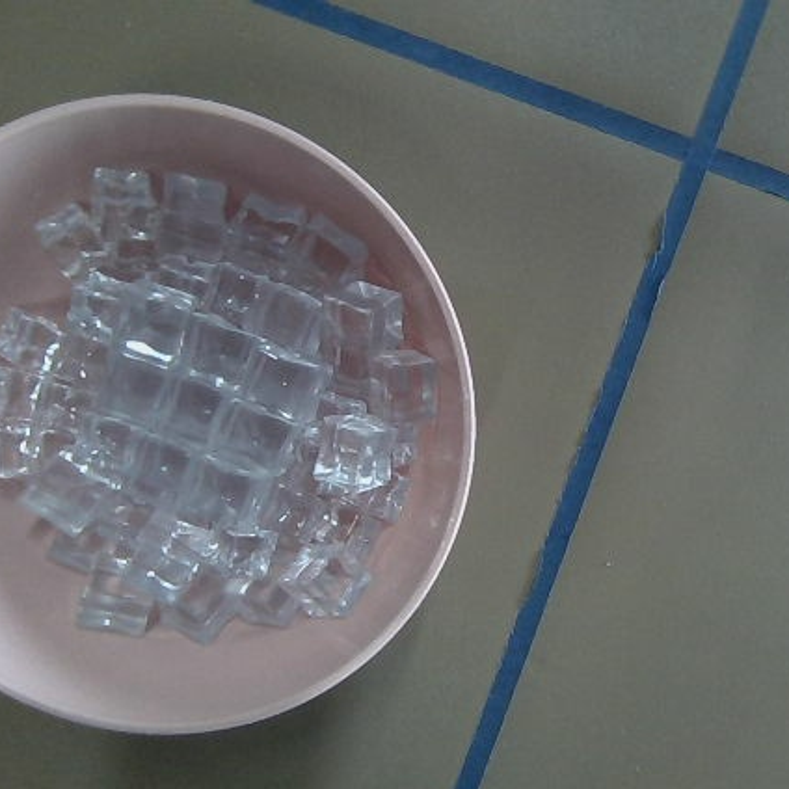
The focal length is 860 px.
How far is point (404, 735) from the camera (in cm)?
37.9
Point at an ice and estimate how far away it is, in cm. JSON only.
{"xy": [26, 339], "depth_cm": 32.1}
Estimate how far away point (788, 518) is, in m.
0.374
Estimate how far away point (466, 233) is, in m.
0.361
